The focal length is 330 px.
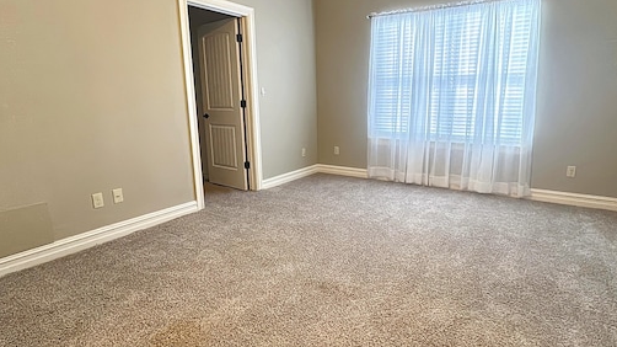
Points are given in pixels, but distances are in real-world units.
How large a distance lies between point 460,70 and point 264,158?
2562 millimetres

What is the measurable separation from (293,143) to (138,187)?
2172 mm

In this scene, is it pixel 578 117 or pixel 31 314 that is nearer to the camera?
pixel 31 314

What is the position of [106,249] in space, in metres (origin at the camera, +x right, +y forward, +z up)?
(-1.55, 2.71, -0.58)

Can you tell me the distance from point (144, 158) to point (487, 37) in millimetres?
3648

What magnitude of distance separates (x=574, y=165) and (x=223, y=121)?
158 inches

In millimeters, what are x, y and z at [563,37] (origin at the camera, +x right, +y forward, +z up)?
(2529, 3118, 1345)

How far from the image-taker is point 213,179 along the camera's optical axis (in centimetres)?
474

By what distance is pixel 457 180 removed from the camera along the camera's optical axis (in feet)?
13.0

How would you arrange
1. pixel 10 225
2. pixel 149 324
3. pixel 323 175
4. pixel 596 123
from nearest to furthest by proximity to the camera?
pixel 149 324, pixel 10 225, pixel 596 123, pixel 323 175

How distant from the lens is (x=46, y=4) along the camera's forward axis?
240 cm

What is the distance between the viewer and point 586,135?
125 inches

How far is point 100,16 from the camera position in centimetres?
265

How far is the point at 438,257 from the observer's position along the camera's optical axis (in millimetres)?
2322

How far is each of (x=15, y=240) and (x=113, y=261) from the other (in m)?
0.62

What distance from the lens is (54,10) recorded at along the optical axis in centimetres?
244

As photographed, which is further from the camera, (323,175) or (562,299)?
(323,175)

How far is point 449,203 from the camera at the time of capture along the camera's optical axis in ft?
11.4

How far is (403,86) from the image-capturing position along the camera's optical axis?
4125 mm

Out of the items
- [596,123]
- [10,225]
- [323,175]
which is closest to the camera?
[10,225]

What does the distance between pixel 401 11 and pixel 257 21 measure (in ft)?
5.73

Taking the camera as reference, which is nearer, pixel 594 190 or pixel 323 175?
pixel 594 190

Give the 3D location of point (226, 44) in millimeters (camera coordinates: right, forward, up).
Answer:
(-955, 4012, 1526)
